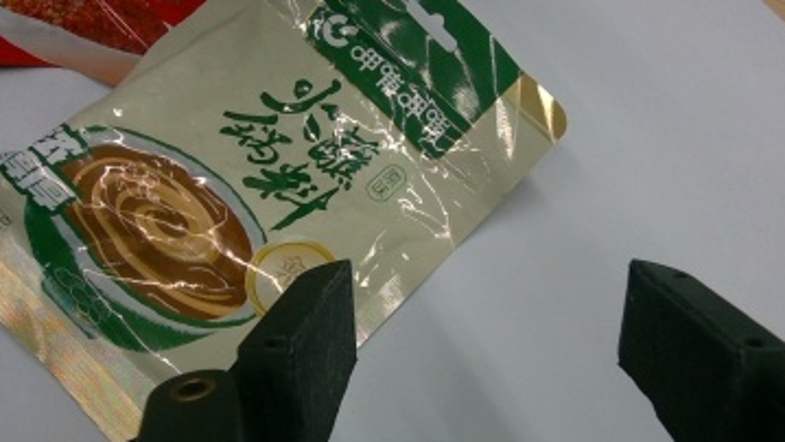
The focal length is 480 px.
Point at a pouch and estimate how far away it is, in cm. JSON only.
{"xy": [259, 165], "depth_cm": 15.4}
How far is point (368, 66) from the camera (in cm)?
17.8
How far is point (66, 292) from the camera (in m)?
0.130
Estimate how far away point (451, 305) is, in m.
0.168
